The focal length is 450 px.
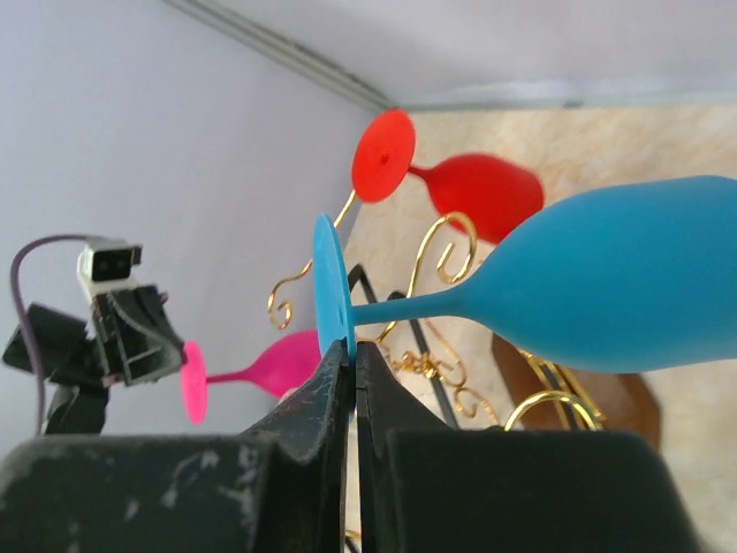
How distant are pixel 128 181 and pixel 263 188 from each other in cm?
24.0

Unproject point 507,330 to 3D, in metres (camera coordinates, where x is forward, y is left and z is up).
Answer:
(0.169, -0.052, -0.019)

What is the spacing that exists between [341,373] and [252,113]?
2.754 feet

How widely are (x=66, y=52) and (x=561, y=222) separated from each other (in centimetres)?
82.3

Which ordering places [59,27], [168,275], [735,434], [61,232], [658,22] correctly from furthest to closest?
[168,275] > [61,232] > [59,27] > [658,22] > [735,434]

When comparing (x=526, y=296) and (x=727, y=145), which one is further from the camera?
(x=727, y=145)

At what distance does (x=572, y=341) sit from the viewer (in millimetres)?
158

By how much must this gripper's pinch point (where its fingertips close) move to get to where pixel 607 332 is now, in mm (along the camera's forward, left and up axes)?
(4, -85, 2)

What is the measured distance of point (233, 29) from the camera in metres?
0.78

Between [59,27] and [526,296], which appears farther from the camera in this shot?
[59,27]

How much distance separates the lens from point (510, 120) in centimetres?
64.6

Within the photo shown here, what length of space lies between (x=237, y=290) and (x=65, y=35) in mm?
511

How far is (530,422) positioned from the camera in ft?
1.62

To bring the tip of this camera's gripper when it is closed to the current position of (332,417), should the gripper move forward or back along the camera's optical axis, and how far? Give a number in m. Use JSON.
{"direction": "back", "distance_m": 0.066}

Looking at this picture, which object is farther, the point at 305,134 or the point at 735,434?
the point at 305,134

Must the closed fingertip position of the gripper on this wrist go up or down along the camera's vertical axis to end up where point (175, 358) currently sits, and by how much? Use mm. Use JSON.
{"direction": "down", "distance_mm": 55}

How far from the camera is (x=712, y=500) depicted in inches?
14.25

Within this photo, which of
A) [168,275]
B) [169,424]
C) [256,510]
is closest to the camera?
[256,510]

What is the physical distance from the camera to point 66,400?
1.666ft

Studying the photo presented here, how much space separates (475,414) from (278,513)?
579mm

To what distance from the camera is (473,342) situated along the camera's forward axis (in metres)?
0.60

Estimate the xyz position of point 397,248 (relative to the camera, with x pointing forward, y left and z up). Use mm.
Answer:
(796, -52, 56)

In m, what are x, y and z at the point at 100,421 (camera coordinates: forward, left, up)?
(0.533, 0.319, -0.168)

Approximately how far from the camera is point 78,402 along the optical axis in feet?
1.67

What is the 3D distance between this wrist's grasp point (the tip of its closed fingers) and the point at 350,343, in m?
0.02

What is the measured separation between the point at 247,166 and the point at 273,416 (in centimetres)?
85.5

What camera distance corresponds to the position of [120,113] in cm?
74.9
